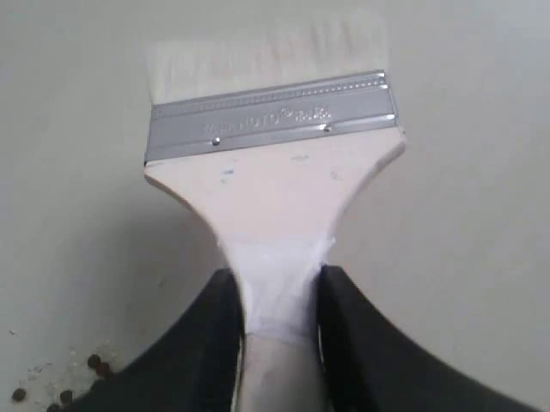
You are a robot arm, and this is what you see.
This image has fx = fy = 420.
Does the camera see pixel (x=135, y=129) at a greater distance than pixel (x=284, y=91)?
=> Yes.
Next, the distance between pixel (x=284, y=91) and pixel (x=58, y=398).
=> Roughly 24.3cm.
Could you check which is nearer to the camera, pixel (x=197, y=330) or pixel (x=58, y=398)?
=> Pixel (x=197, y=330).
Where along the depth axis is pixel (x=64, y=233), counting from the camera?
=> Roughly 27.4cm.
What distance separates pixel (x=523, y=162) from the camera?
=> Roughly 23.7cm.
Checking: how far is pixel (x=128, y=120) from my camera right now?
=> Roughly 27.5cm.
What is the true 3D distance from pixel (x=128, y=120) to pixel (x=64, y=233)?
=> Roughly 8.3cm.
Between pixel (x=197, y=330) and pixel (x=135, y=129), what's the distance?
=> Roughly 21.3cm.
